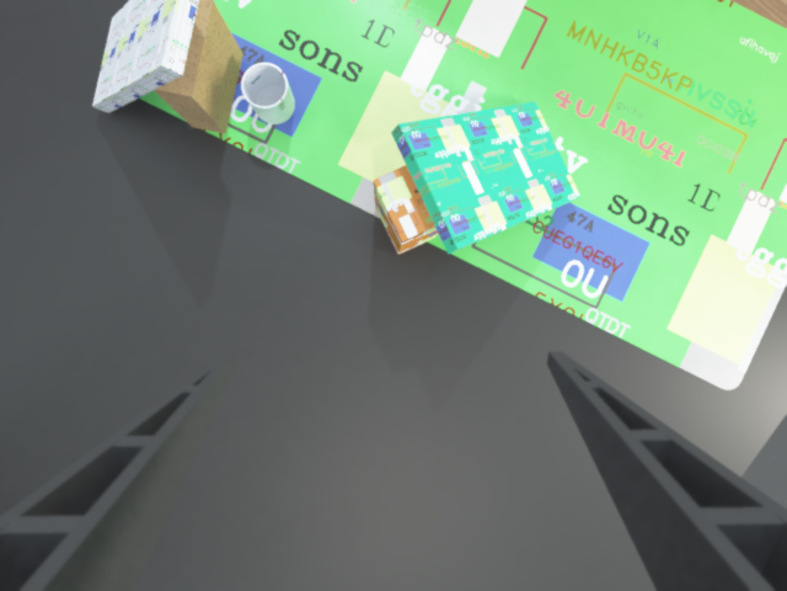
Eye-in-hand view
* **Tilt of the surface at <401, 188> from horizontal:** 0°
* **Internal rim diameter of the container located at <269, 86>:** 1.5 inches
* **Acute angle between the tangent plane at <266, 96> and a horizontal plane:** 1°
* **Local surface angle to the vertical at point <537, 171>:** 57°
